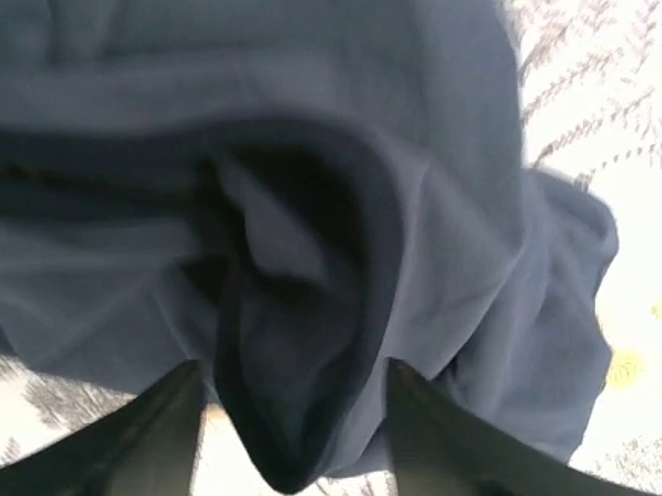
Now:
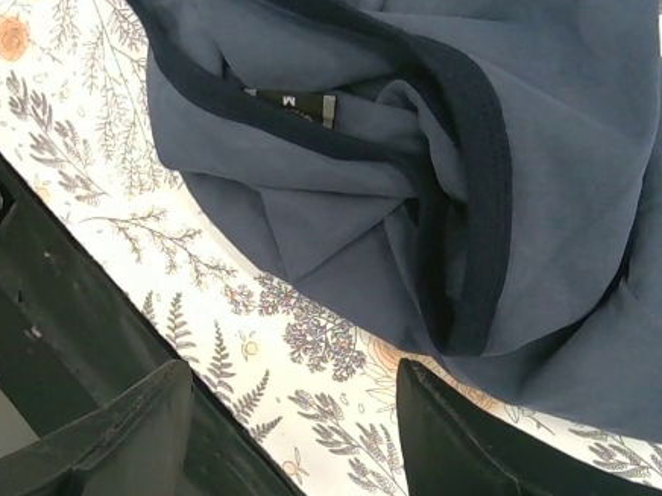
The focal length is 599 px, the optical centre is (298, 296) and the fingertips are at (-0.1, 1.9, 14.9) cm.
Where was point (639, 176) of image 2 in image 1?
[500, 284]
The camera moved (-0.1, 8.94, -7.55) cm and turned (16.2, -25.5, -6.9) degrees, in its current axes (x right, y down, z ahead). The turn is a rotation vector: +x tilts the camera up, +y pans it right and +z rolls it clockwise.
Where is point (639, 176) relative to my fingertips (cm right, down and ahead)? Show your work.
Same point in image 1: (500, 284)
Lens distortion: small
With the camera's turn undone = (500, 284) rotated by (-16.2, 25.5, 6.9) degrees = (890, 540)
Shift in y = 540 - 176 = 364 px
Pixels from centre = 540 - 296 = 244 px
Depth = (focal length * move down - pixels from centre * move ahead) / shift = (599 * 8.94 - 244 * (-7.55)) / 364 = (5355.06 - (-1842.2)) / 364 = 7197.26 / 364 = 19.8 cm
Right of the camera = (x - centre x) * depth / focal length = (639 - 298) * 19.8 / 599 = 11.3 cm
Down from the camera = (y - centre y) * depth / focal length = (176 - 296) * 19.8 / 599 = -4.0 cm
From the fingertips = (right, down, depth) - fingertips = (11.3, -4.0, 19.8) - (-0.1, 1.9, 14.9) = (11.4, -5.9, 4.9) cm
Would closing now pinch that exact spot? no
